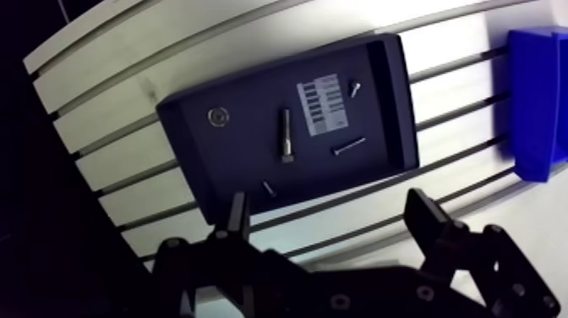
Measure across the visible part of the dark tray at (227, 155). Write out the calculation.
Physical size ≈ 20.7 cm
Opposite edges: (180, 165), (409, 95)
Size in the image = √((409 - 180)² + (165 - 95)²) = 239 px
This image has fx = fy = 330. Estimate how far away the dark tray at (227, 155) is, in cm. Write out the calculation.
Depth = focal length × physical size / size in the image = 330 × 20.7 / 239 = 28.6 cm
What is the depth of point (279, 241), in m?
0.353
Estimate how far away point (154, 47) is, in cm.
26.2
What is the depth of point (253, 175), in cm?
31.0
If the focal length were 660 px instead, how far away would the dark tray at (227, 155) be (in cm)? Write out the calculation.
Depth = focal length × physical size / size in the image = 660 × 20.7 / 239 = 57.2 cm
